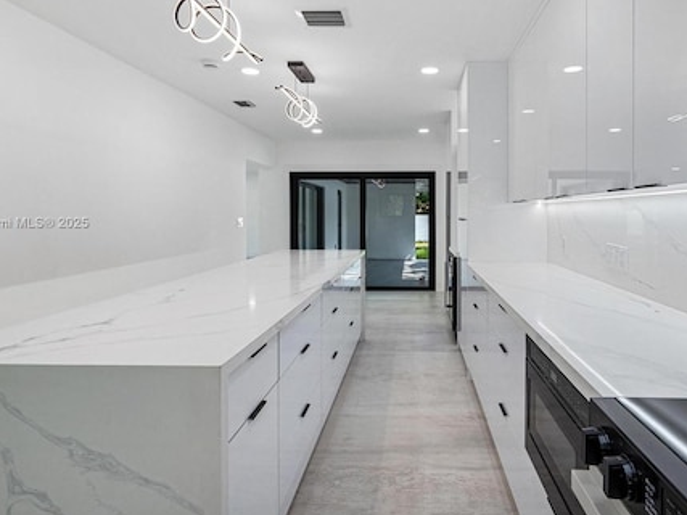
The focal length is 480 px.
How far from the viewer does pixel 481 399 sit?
9.74 feet

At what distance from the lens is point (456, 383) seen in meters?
3.63

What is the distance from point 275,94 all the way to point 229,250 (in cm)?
220

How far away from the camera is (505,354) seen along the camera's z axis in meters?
2.13

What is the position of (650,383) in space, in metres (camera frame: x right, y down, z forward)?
(0.70, 0.29, 1.04)

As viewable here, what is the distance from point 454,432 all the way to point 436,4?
251 cm

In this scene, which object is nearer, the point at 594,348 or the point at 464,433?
the point at 594,348

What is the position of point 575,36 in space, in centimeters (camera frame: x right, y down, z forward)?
(104, -99, 197)

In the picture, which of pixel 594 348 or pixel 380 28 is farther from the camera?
pixel 380 28

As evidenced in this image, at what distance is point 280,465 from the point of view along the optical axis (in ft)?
6.34

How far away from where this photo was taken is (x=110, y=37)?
3.54 m

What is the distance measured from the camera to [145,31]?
3384 millimetres

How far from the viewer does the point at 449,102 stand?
16.4ft

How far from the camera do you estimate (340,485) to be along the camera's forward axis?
2401 mm

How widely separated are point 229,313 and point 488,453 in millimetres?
1637

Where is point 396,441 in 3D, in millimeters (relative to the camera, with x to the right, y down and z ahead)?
(317, 1041, 2793)

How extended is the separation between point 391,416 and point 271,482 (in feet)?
4.82

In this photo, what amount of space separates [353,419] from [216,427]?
1936 millimetres

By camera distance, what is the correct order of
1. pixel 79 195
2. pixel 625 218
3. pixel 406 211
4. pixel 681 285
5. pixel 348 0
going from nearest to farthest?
pixel 681 285 < pixel 625 218 < pixel 348 0 < pixel 79 195 < pixel 406 211

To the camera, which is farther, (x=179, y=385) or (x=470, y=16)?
(x=470, y=16)

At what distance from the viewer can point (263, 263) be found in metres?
3.77

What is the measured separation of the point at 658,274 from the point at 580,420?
1.06m

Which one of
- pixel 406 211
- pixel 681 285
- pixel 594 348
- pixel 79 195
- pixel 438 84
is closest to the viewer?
pixel 594 348
